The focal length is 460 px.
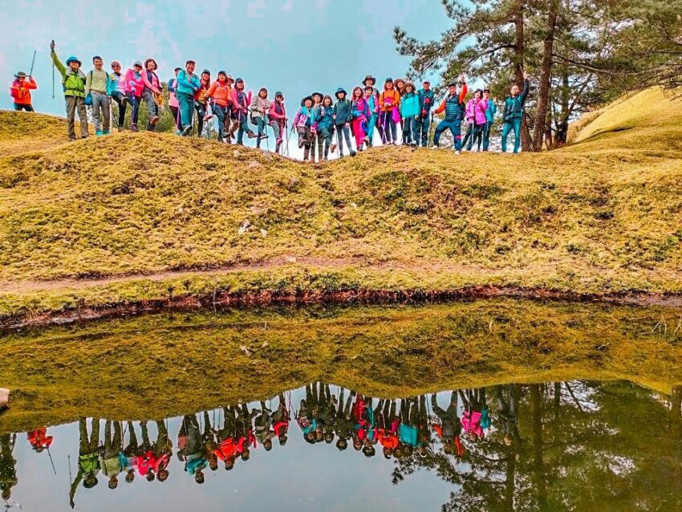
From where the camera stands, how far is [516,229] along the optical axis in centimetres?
1534

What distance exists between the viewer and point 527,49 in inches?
896

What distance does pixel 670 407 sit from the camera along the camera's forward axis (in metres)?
5.66

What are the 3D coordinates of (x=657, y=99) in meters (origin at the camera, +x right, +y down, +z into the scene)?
(22.97, -11.38, 33.25)

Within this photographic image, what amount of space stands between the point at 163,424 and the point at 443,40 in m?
21.7

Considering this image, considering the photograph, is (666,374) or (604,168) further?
(604,168)

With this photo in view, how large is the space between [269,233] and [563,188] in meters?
10.7

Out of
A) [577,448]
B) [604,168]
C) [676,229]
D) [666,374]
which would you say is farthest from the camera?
[604,168]

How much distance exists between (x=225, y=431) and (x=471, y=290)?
827 centimetres

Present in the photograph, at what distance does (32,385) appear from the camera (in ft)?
22.4

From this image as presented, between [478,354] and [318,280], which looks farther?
[318,280]

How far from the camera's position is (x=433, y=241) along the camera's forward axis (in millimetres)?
15125

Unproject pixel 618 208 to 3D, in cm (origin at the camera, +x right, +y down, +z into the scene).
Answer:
(933, -161, 1542)

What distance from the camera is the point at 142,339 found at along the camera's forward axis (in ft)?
29.8

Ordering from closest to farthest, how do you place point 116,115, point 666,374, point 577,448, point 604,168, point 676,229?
point 577,448
point 666,374
point 676,229
point 604,168
point 116,115

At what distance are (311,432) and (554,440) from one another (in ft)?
9.03

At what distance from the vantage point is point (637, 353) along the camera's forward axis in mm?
7750

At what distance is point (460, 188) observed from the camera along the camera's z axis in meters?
17.1

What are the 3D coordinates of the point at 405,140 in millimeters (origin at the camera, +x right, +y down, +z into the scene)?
(2912, -5191, 20656)

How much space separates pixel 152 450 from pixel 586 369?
6161mm

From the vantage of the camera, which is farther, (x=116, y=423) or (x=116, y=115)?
(x=116, y=115)

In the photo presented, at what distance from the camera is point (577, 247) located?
14.0 meters

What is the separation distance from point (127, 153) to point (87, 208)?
152 inches
